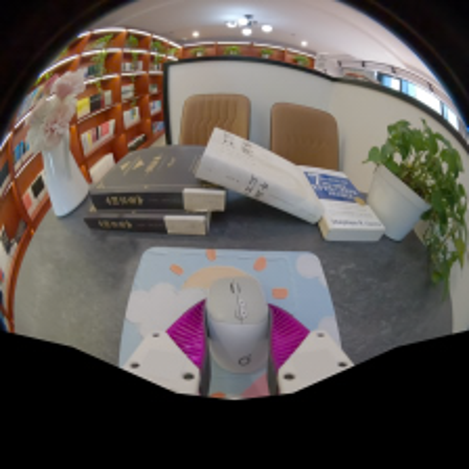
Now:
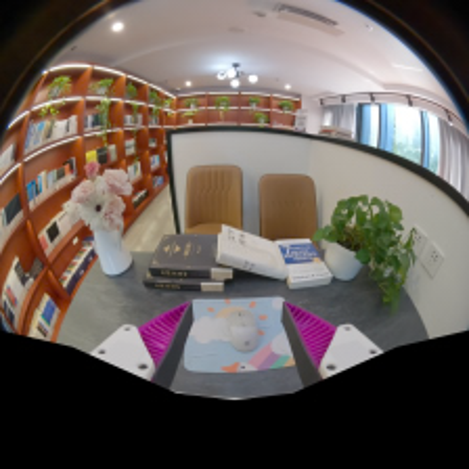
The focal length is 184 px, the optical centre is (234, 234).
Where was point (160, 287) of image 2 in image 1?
[105, 227]
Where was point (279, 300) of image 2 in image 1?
[310, 259]
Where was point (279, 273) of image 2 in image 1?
[309, 209]
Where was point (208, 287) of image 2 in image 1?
[178, 226]
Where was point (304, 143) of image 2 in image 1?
[325, 84]
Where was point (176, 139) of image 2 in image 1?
[174, 70]
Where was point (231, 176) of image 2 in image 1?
[236, 106]
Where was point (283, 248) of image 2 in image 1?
[310, 176]
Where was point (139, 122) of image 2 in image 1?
[139, 68]
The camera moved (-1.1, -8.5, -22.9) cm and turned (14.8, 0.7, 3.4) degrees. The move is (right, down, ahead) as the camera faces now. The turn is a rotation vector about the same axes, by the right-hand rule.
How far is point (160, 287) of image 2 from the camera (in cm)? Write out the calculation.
Match in image 1: (105, 227)
Lens distortion: too large to triangulate
Depth ≈ 47.8 cm
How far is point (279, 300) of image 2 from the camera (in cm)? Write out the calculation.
Match in image 1: (310, 259)
Lens distortion: too large to triangulate
Depth ≈ 45.8 cm
